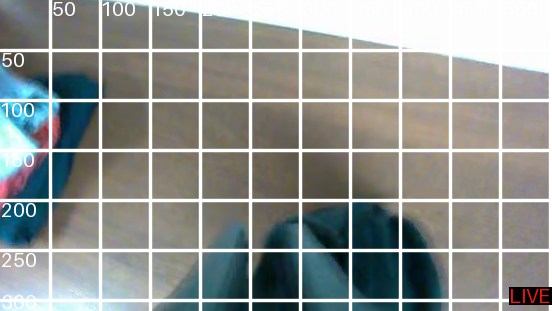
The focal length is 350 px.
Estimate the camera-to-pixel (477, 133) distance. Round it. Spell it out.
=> Forty-four centimetres.
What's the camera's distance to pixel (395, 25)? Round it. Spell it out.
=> Forty-nine centimetres.
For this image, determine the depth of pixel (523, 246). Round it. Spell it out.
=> Thirty-eight centimetres.
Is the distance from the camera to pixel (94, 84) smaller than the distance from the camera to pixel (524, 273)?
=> No.
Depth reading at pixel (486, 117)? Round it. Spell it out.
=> Forty-five centimetres.
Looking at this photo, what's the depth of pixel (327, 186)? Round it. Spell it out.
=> Forty-five centimetres.
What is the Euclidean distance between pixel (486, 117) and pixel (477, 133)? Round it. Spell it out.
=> Three centimetres.
